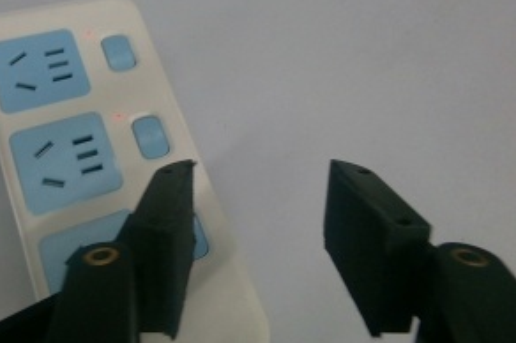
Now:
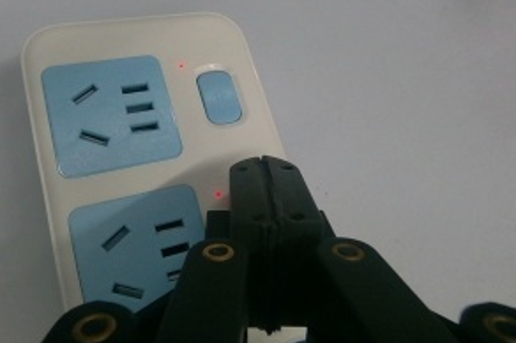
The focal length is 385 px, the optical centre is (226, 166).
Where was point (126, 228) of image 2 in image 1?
[51, 143]
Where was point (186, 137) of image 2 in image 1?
[93, 81]
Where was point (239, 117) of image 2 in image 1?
[134, 65]
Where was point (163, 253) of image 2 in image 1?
[78, 158]
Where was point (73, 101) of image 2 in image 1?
[9, 64]
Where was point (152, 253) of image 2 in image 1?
[70, 158]
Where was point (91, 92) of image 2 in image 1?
[22, 57]
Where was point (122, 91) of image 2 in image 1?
[45, 54]
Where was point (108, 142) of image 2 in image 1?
[36, 89]
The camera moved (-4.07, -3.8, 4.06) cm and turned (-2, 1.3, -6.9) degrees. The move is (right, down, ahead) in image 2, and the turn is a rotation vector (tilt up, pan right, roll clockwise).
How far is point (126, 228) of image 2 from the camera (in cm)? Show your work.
Match in image 1: (51, 143)
Lens distortion: small
Without the rotation = (51, 143) rotated by (2, -1.3, 6.9) degrees = (45, 107)
Disparity in y = 107 - 228 = -121 px
Pixels from centre = 107 - 166 = -59 px
Depth = (focal length * move down - pixels from centre * move ahead) / disparity = (385 * (-3.8) - (-59) * 4.06) / (-121) = (-1463 - (-239.54)) / (-121) = -1223.46 / (-121) = 10.1 cm
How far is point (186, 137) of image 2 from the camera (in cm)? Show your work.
Match in image 1: (93, 81)
Lens distortion: small
Without the rotation = (93, 81) rotated by (2, -1.3, 6.9) degrees = (94, 50)
Disparity in x = 94 - 186 = -92 px
Pixels from centre = 94 - 226 = -132 px
Depth = (focal length * move right - pixels from centre * move ahead) / disparity = (385 * (-4.07) - (-132) * 4.06) / (-92) = (-1566.95 - (-535.92)) / (-92) = -1031.03 / (-92) = 11.2 cm
